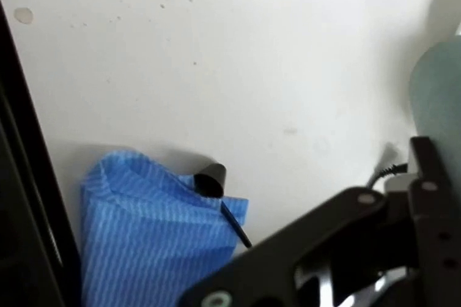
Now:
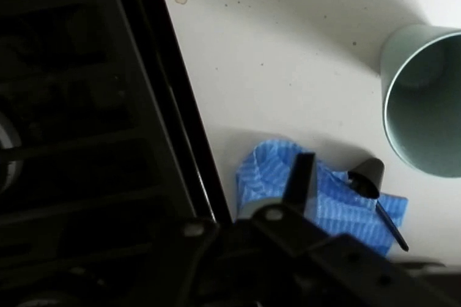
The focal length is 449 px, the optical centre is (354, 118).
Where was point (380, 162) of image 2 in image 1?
[222, 166]
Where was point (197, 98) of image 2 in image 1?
[38, 114]
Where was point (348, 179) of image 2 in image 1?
[194, 183]
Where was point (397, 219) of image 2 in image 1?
[240, 219]
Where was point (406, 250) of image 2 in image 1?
[248, 247]
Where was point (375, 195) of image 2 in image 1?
[219, 194]
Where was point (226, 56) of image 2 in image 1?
[71, 73]
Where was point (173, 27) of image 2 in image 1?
[15, 46]
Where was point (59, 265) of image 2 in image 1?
out of view
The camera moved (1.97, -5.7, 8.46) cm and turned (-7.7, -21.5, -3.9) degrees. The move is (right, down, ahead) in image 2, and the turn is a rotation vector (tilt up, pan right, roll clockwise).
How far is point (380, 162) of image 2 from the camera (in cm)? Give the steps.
In image 1: (222, 166)
Lens distortion: small
With the camera's turn undone = (222, 166) rotated by (7.7, 21.5, 3.9) degrees = (394, 101)
Disparity in y = 101 - 162 = -61 px
Pixels from centre = 101 - 118 = -17 px
Depth = (focal length · move down - pixels from centre · move ahead) / disparity = (449 · (-5.7) - (-17) · 8.46) / (-61) = (-2559.3 - (-143.82)) / (-61) = -2415.48 / (-61) = 39.6 cm
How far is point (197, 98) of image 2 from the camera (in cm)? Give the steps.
In image 1: (38, 114)
Lens distortion: small
With the camera's turn undone = (38, 114) rotated by (7.7, 21.5, 3.9) degrees = (246, 45)
Disparity in y = 45 - 98 = -53 px
Pixels from centre = 45 - 118 = -73 px
Depth = (focal length · move down - pixels from centre · move ahead) / disparity = (449 · (-5.7) - (-73) · 8.46) / (-53) = (-2559.3 - (-617.58)) / (-53) = -1941.72 / (-53) = 36.6 cm
